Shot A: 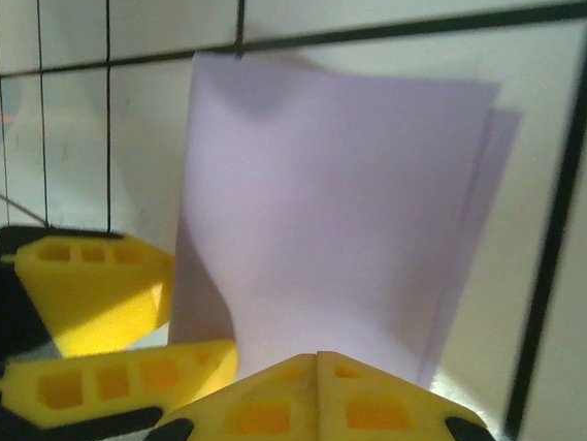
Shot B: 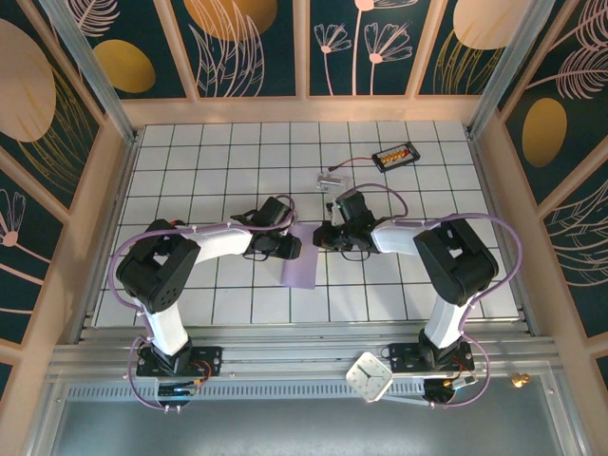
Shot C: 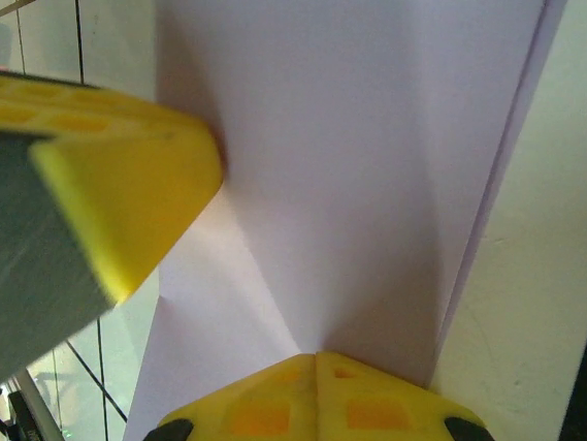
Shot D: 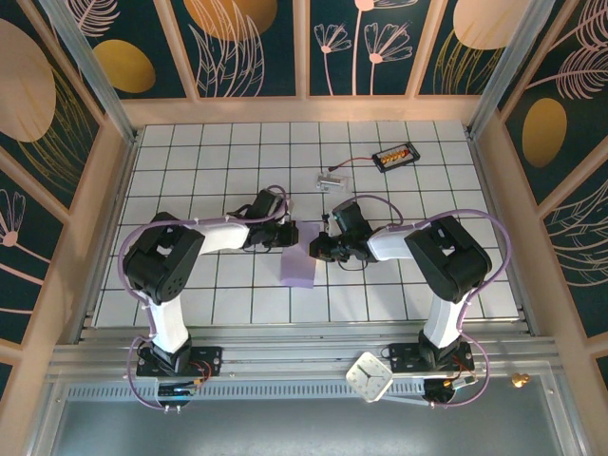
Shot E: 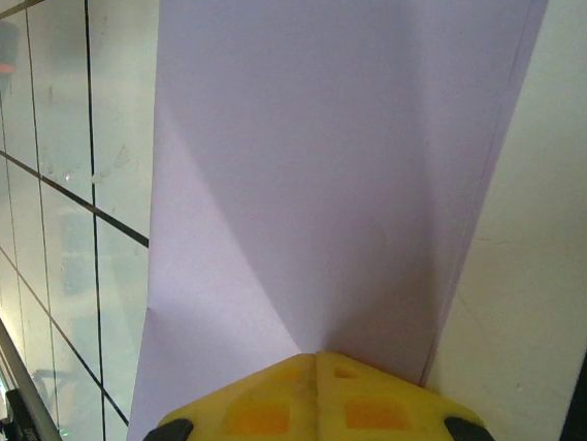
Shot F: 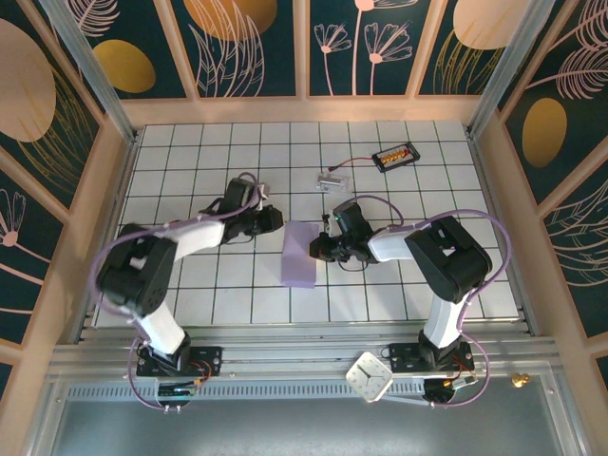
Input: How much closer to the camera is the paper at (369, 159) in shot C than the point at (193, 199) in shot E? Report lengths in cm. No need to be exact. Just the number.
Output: 5
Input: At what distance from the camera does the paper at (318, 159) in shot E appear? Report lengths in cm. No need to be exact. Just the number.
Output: 9
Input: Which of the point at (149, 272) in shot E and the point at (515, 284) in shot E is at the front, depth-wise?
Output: point at (515, 284) in shot E
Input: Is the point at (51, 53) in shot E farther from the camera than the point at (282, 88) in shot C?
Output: Yep
